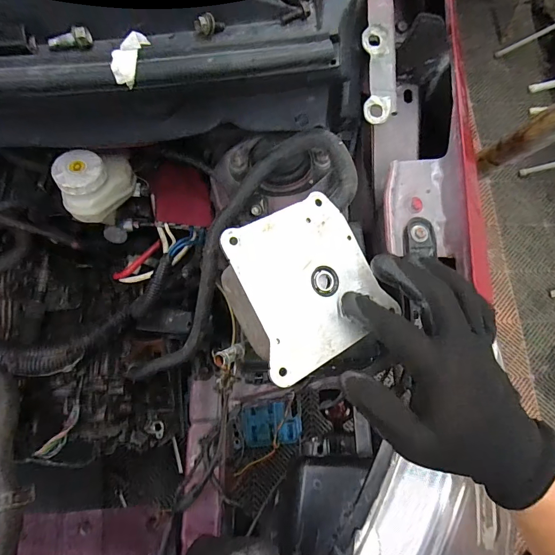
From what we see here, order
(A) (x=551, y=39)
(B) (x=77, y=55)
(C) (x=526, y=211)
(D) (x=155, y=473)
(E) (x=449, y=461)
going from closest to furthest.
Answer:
(E) (x=449, y=461), (B) (x=77, y=55), (D) (x=155, y=473), (C) (x=526, y=211), (A) (x=551, y=39)

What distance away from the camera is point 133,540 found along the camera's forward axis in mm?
814

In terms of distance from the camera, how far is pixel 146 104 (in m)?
0.389

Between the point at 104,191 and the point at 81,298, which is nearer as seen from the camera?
the point at 104,191

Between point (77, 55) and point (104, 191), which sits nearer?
point (77, 55)

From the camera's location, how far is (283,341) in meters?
0.291

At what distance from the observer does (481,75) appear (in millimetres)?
1854

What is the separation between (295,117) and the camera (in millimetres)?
452

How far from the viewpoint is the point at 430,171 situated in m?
0.405

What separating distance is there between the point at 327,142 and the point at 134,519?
0.881 metres

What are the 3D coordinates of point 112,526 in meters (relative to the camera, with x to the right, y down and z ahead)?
(-0.360, 0.544, 0.837)

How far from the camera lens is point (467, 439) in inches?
10.70

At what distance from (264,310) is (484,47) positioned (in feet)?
7.689

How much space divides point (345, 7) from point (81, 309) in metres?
0.591

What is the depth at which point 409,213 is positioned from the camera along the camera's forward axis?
15.51 inches

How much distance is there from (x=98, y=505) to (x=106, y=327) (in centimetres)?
93.8

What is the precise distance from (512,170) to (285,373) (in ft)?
5.733

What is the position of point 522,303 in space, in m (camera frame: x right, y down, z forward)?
(0.959, 0.100, 1.511)

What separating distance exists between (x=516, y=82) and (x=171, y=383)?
205.7cm

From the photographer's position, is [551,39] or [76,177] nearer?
[76,177]

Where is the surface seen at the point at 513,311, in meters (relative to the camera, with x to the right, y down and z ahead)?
(0.919, 0.133, 1.507)

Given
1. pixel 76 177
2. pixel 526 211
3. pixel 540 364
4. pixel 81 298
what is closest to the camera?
pixel 76 177

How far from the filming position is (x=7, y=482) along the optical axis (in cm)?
47.2
